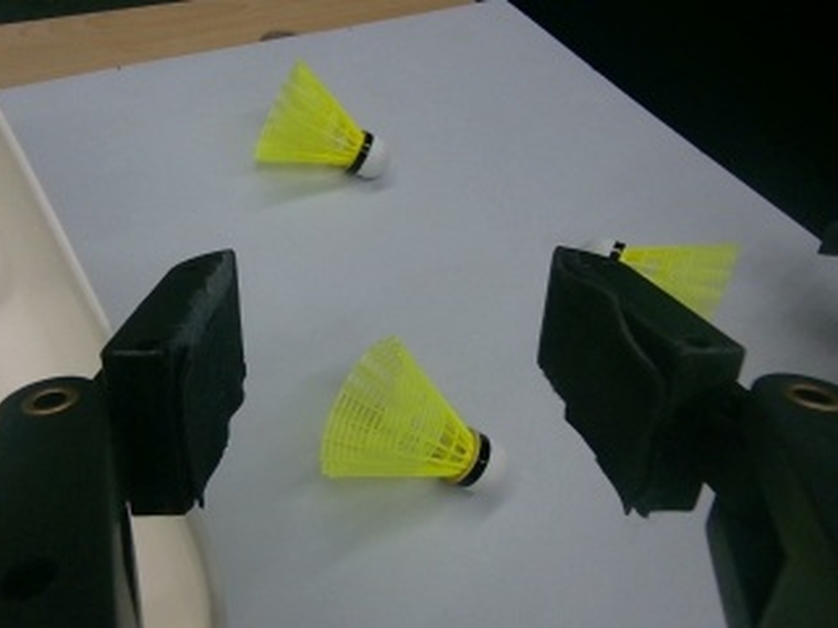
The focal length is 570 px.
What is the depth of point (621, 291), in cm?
9.0
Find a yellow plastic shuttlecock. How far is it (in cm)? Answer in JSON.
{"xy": [312, 134], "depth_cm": 33.7}
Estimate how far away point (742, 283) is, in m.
0.401
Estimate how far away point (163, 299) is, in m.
0.089
